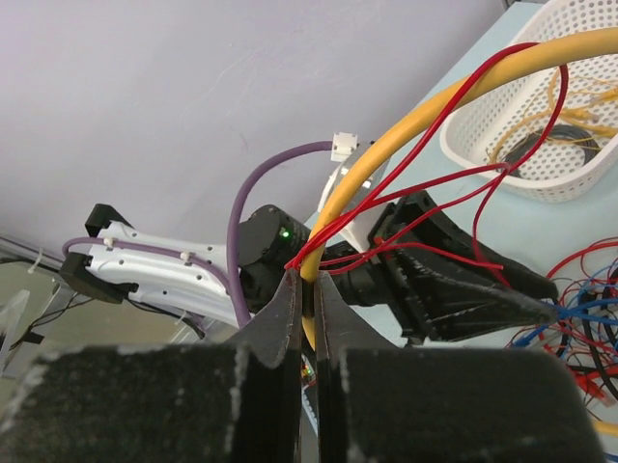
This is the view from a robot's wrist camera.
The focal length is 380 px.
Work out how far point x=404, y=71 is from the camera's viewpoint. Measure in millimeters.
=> 806 mm
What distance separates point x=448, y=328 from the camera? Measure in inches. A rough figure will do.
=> 11 in
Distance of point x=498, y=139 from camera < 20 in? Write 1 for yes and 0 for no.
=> 0
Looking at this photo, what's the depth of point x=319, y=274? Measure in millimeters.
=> 133 mm
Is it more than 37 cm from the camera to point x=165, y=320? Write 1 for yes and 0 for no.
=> 1
